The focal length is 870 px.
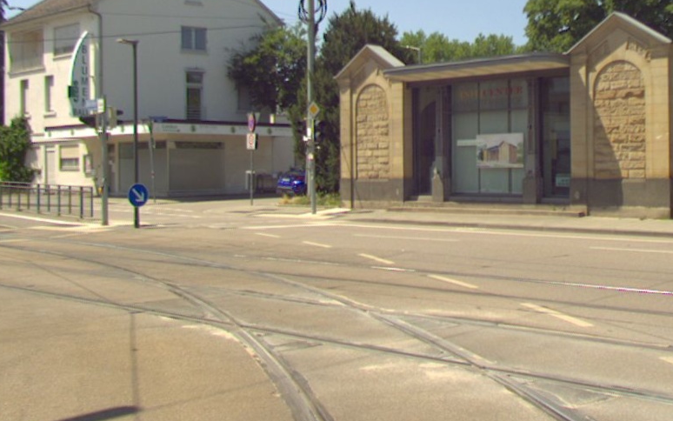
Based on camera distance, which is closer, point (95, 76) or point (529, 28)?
point (529, 28)

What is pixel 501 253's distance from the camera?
1332 cm

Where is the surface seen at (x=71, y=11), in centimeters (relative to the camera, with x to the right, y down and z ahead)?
(-1431, -1057, 4803)

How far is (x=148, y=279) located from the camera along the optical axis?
36.9ft

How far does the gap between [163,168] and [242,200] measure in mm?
7426

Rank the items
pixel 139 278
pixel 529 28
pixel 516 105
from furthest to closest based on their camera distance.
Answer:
pixel 529 28, pixel 516 105, pixel 139 278

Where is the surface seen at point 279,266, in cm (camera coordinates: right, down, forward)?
(-79, 77, 1259)

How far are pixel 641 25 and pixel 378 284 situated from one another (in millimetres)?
14999

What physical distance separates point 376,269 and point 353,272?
17.1 inches

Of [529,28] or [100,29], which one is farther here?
[100,29]

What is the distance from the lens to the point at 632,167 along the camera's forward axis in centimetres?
2247

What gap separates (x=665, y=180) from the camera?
855 inches

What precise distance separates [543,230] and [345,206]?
11678 mm

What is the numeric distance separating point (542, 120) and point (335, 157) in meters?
8.53

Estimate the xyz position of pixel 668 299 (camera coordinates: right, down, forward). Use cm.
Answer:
(337, 88, 862)

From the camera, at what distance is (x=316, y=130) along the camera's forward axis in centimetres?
2831

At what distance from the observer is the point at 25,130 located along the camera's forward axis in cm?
5243

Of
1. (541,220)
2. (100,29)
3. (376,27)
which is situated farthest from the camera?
(100,29)

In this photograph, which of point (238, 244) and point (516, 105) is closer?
point (238, 244)

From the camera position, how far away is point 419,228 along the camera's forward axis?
19.6 m

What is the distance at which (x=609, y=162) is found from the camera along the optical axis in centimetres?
2295

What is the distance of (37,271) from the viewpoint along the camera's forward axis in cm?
1250

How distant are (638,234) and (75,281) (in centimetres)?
1119
